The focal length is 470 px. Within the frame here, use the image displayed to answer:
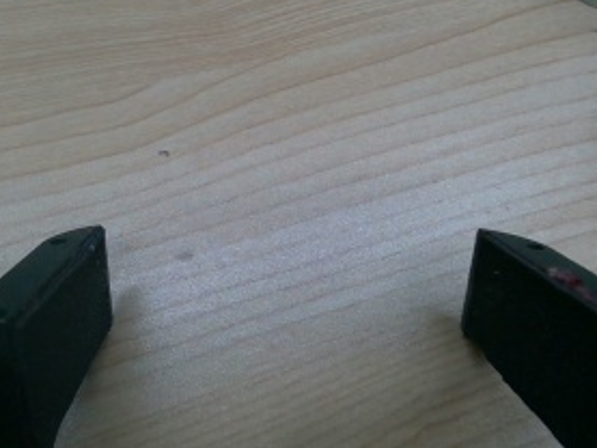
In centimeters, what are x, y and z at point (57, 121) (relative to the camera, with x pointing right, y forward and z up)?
(-6.6, 12.2, 2.8)

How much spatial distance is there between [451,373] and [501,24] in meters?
0.116

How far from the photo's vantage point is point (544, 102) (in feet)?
0.468

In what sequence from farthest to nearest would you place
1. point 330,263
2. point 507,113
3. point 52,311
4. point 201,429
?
point 507,113 > point 330,263 > point 201,429 > point 52,311

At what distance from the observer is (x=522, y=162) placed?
0.429ft

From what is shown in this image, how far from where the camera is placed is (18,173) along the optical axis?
113mm

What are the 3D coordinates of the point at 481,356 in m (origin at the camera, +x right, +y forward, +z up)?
(0.038, 0.104, -0.028)

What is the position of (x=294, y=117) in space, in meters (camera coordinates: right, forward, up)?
(-0.002, 0.131, 0.030)

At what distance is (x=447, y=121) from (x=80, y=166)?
0.328 feet

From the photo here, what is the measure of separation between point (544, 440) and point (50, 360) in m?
0.093

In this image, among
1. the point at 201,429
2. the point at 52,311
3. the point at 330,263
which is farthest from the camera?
the point at 330,263

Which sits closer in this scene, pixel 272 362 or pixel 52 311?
pixel 52 311

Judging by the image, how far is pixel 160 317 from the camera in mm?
99

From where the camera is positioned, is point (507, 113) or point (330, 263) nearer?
point (330, 263)

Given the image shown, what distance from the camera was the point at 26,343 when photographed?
5.8cm

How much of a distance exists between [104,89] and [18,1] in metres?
0.053

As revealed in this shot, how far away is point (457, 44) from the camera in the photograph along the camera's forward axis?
152 millimetres

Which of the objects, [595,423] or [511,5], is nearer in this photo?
[595,423]

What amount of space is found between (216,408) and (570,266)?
0.067 metres

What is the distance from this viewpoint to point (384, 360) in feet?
0.331

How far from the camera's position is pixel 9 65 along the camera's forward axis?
13.0cm

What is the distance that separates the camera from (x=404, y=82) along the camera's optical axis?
14.2 centimetres
